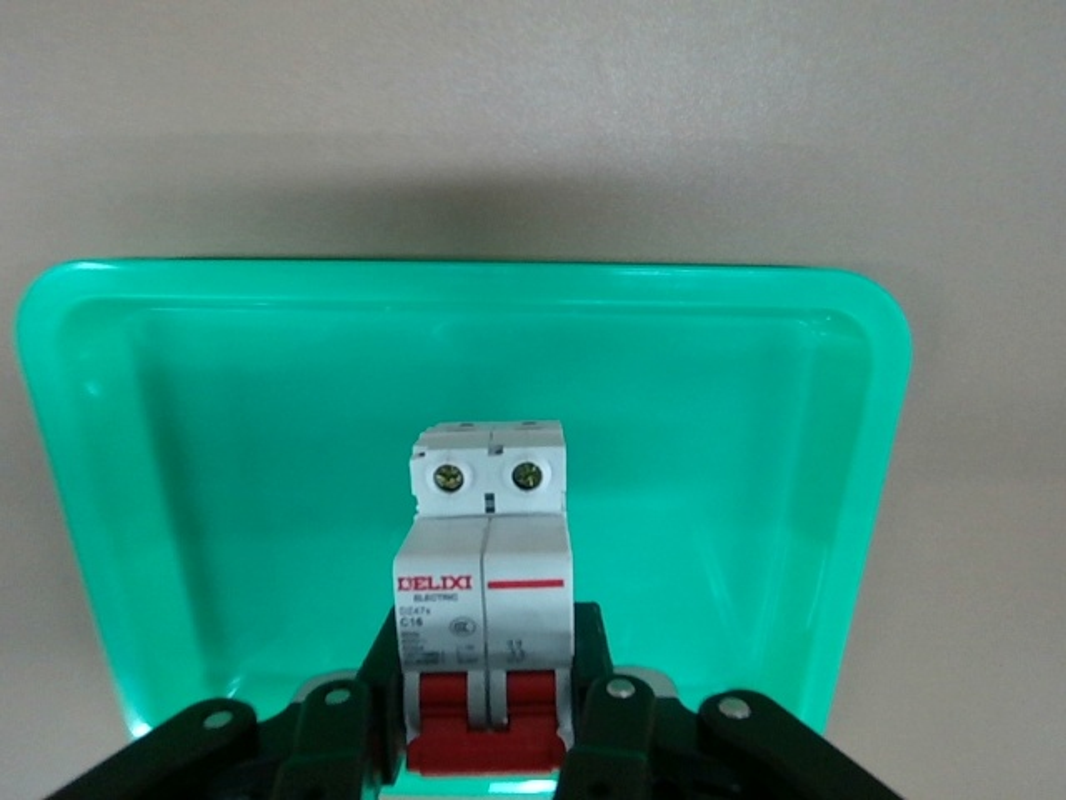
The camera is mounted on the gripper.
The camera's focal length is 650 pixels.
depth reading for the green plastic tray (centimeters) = 28.4
